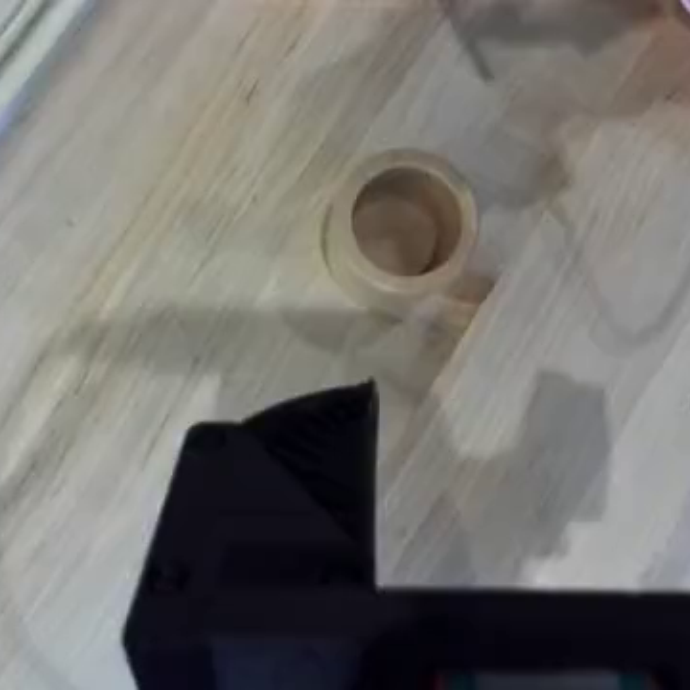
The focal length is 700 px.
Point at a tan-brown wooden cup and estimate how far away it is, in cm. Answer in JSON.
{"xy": [401, 211], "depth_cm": 32.3}
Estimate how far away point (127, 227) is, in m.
0.319
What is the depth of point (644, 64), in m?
0.351
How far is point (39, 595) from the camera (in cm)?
30.7
